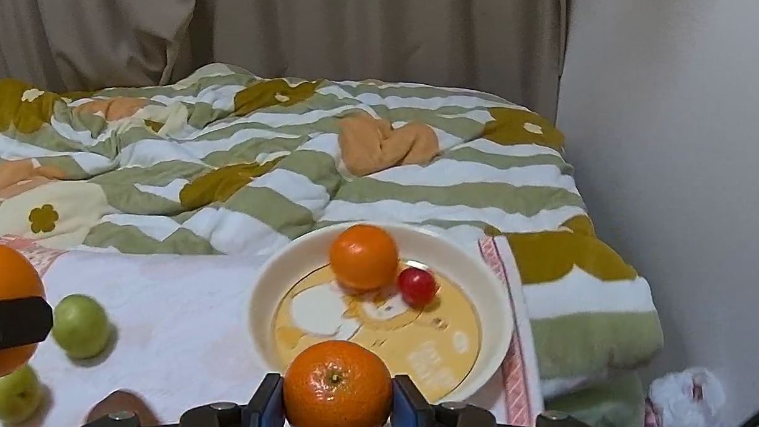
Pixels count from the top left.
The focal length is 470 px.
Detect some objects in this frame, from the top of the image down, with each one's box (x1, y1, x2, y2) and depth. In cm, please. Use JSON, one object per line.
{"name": "white round plate", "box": [247, 223, 513, 401], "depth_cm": 35.2}
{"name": "small red fruit", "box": [398, 267, 438, 309], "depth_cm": 36.0}
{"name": "green apple", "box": [51, 294, 110, 360], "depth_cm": 32.7}
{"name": "brown oval object", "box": [85, 390, 160, 426], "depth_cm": 27.5}

